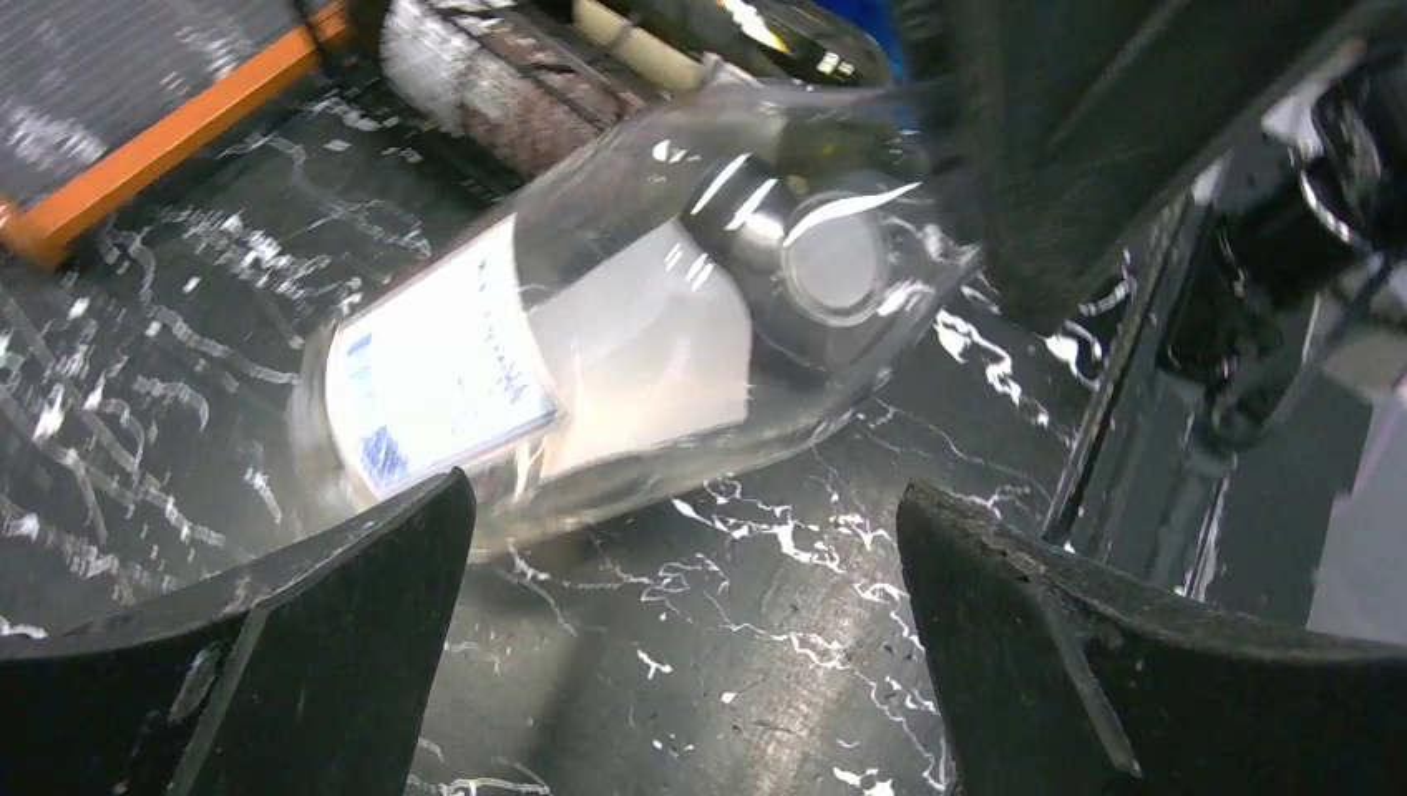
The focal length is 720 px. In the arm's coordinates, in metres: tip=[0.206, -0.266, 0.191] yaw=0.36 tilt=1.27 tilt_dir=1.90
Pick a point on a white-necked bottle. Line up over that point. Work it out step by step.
White-necked bottle: pixel (525, 385)
Where the gripper would land: (639, 598)
Offset right in the picture ≈ -0.035 m
Offset up in the picture ≈ 0.027 m
Picture right, in the arm's axes = (cos(yaw), sin(yaw)) = (cos(0.36), sin(0.36)) = (0.936, 0.352)
Picture up, in the arm's axes = (-sin(yaw), cos(yaw)) = (-0.352, 0.936)
Move = offset right · picture right + offset up · picture up = -0.035 · (0.936, 0.352) + 0.027 · (-0.352, 0.936) = (-0.042, 0.013) m
Goal = tip + move = (0.206, -0.266) + (-0.042, 0.013) = (0.164, -0.253) m
Length of the move = √((-0.042)² + 0.013²) = 0.044 m
Lined up already (within 0.02 m)? 0.044 ≥ 0.02, so no
